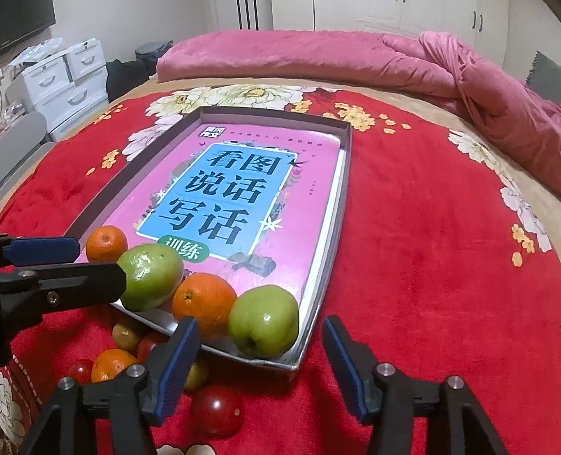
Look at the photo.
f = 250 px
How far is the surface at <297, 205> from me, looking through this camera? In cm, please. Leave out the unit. 23.7
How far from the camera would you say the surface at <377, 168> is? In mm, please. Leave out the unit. 280
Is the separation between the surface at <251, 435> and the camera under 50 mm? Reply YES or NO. NO
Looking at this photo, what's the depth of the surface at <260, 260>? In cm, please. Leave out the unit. 19.5
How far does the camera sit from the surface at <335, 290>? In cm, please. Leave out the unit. 17.6
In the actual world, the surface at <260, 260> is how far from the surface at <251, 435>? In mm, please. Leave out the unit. 128
